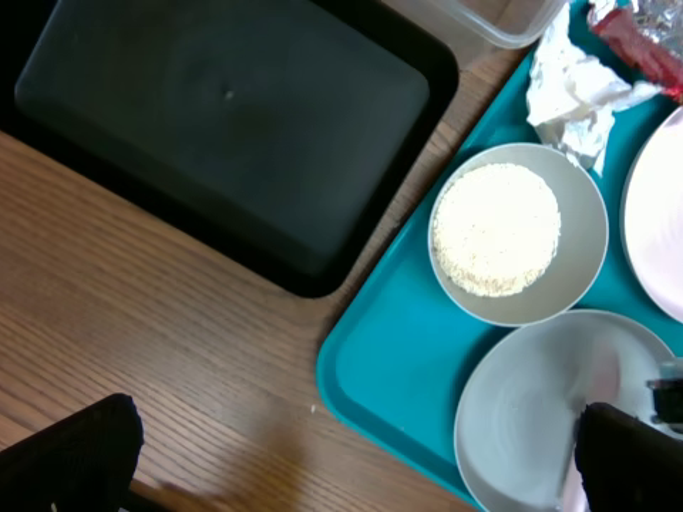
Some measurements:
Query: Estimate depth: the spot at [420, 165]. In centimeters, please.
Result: 33.5 centimeters
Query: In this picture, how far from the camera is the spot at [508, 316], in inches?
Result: 12.7 inches
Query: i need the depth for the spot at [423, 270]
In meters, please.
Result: 0.345 meters
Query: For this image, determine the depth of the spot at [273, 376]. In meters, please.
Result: 0.357 meters
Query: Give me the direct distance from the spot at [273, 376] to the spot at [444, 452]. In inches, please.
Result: 5.9 inches
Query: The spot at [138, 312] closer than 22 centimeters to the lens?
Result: No
